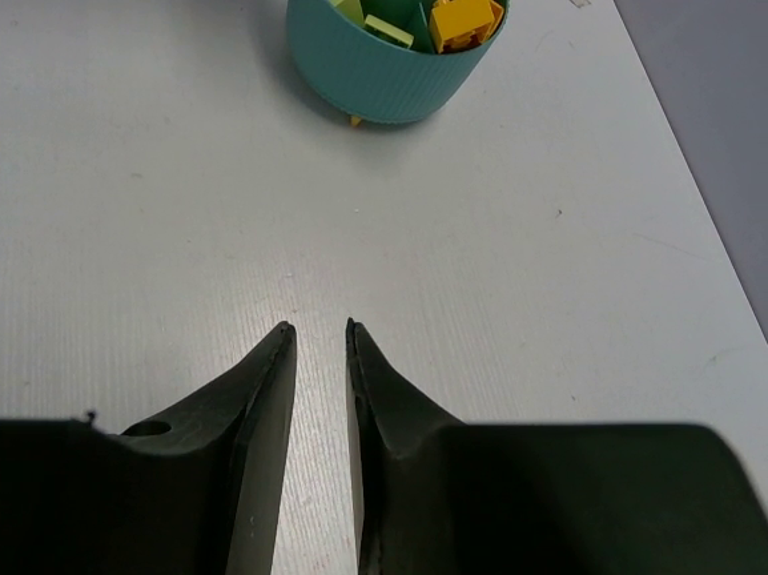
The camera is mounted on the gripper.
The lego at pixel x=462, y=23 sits 0.297 m from the camera.
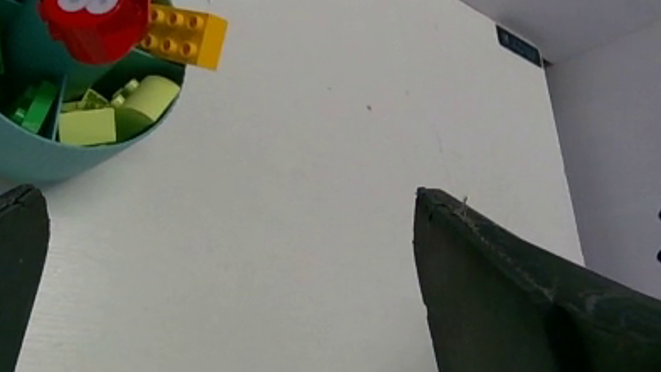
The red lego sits 0.308 m from the camera.
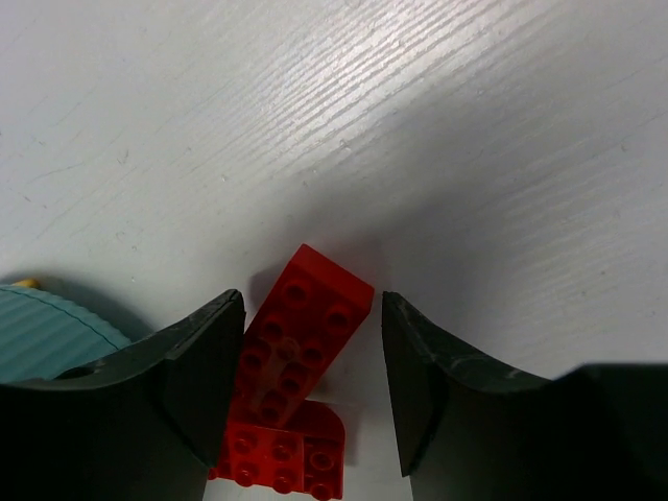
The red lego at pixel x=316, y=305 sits 0.133 m from the camera.
